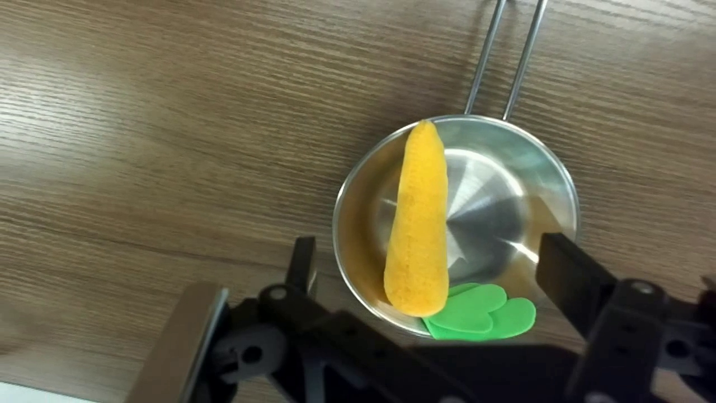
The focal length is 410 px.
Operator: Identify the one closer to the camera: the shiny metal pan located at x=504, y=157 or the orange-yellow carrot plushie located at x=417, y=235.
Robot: orange-yellow carrot plushie
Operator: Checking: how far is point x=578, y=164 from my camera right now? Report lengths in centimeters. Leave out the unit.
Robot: 24.8
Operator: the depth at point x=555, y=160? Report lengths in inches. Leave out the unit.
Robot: 8.6
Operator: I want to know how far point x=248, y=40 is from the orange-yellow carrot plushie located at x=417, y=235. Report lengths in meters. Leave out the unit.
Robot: 0.150
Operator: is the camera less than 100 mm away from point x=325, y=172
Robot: no
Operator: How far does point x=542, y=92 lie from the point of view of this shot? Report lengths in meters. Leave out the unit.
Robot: 0.236
